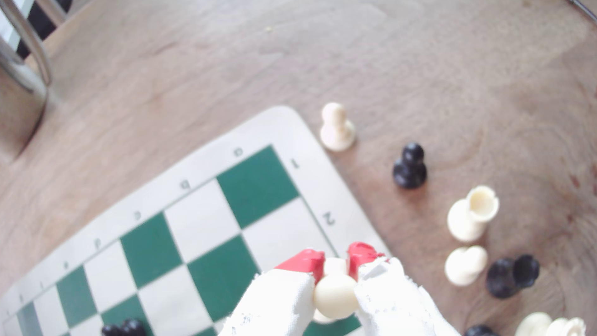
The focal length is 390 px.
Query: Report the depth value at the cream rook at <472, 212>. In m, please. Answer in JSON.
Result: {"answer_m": 0.16}
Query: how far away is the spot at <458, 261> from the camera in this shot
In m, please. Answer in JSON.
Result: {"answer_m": 0.17}
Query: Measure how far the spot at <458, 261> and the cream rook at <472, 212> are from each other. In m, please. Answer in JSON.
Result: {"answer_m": 0.03}
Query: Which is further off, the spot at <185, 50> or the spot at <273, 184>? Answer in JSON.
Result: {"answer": "spot at <185, 50>"}
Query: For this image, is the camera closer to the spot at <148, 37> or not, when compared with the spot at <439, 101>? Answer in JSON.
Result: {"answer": false}
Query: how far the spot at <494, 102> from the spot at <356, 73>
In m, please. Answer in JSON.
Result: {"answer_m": 0.09}
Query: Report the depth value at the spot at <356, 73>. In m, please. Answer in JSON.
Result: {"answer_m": 0.24}
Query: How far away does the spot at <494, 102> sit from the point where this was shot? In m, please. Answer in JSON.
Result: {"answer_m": 0.21}
